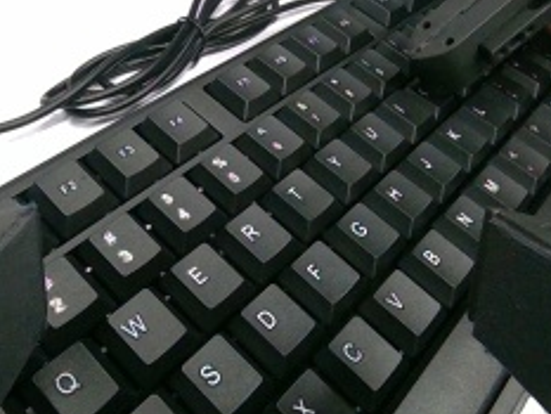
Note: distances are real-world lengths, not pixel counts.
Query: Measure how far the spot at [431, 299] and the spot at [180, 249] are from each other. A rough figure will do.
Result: 65mm
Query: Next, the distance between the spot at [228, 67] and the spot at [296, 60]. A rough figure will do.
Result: 24mm
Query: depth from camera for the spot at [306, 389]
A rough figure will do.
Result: 114mm
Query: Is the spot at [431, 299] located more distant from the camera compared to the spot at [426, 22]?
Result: No
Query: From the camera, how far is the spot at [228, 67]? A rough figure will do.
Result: 173mm
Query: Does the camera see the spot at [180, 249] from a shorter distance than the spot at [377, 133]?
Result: Yes
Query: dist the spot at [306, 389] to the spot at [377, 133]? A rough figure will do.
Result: 86mm
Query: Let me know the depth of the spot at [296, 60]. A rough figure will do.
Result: 177mm
